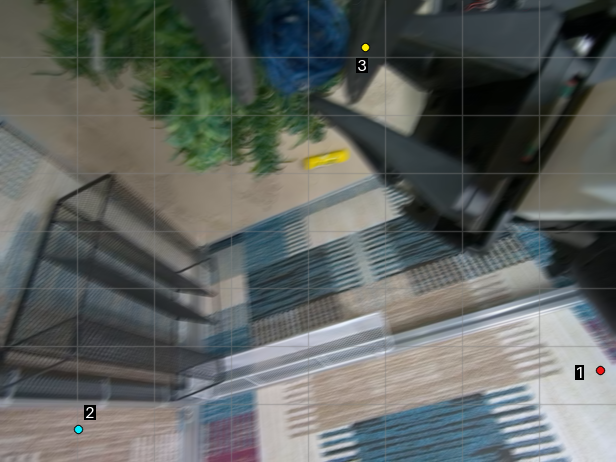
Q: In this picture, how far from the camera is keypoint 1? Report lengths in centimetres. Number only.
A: 46.0
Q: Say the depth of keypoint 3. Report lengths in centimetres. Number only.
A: 7.0
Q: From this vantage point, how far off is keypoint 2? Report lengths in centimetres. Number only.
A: 39.8
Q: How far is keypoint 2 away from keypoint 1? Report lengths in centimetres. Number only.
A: 87.4
